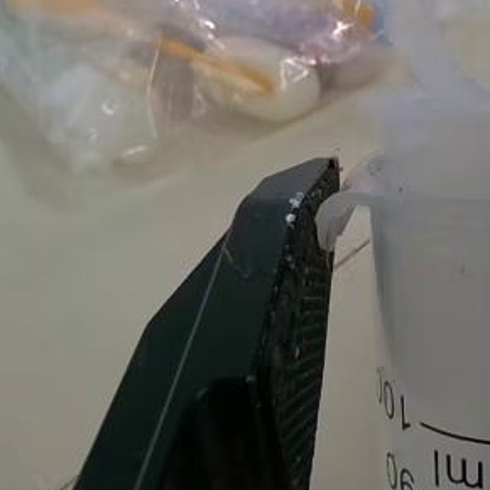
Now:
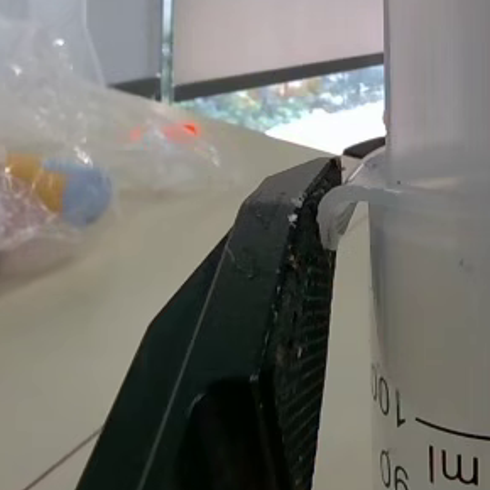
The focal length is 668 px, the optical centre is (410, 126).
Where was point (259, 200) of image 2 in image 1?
on the gripper
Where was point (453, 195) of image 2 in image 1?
moved
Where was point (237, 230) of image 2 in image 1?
on the gripper
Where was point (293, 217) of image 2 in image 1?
on the gripper
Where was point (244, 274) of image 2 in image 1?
on the gripper
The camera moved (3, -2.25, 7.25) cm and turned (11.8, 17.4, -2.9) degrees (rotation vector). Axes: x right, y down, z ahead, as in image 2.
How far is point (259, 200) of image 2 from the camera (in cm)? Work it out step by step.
Same point in image 1: it moves with the camera, so can't triangulate
Depth ≈ 8.6 cm
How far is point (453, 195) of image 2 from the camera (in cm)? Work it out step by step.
Same point in image 1: it moved, so can't triangulate
Depth ≈ 7.7 cm
